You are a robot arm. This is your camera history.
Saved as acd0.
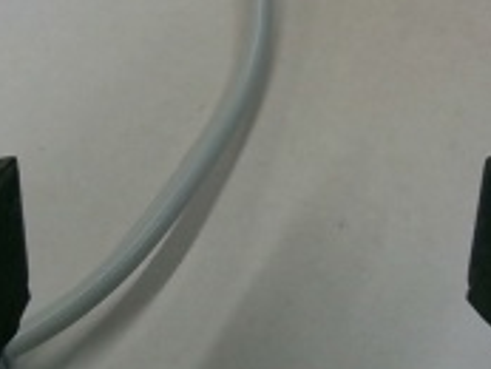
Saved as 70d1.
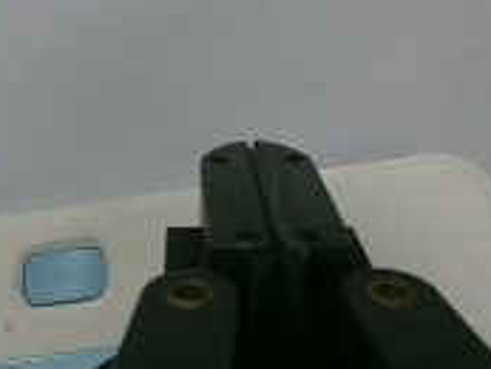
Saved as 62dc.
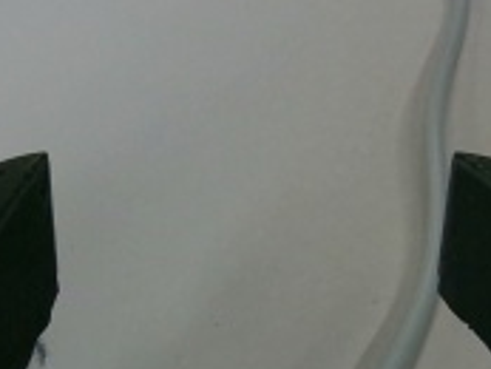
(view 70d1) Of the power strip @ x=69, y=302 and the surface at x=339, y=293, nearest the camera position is the surface at x=339, y=293.
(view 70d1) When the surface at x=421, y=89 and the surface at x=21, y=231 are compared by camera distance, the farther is the surface at x=421, y=89.
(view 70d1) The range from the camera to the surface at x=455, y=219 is 5.2 inches.
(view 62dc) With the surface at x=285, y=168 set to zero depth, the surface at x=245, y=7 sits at 2.0 inches.
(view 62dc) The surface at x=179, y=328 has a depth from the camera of 8.0 inches.
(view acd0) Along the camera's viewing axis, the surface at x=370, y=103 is 7.7 inches out.
